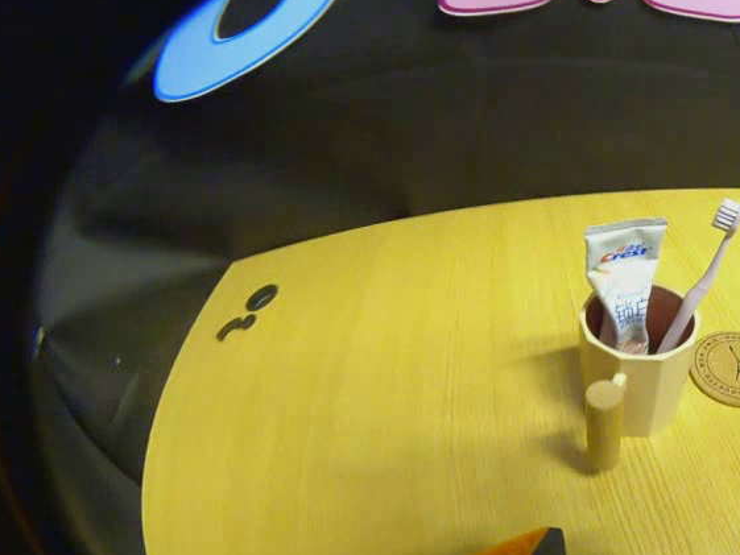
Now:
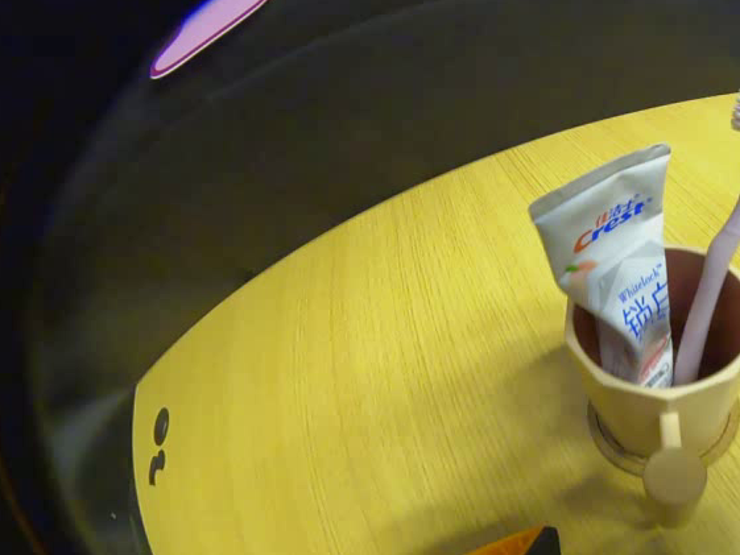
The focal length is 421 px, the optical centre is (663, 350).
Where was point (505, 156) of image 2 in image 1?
[646, 198]
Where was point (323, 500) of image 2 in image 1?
[456, 374]
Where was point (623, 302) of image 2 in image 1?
moved
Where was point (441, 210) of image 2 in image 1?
[596, 221]
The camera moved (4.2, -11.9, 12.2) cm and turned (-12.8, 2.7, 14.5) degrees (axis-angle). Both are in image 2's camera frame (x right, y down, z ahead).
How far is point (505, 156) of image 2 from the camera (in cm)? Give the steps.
Same point in image 1: (646, 198)
Lens distortion: too large to triangulate
Depth ~ 38.9 cm
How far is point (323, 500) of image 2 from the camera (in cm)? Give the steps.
Same point in image 1: (456, 374)
Lens distortion: too large to triangulate
Depth ~ 19.9 cm
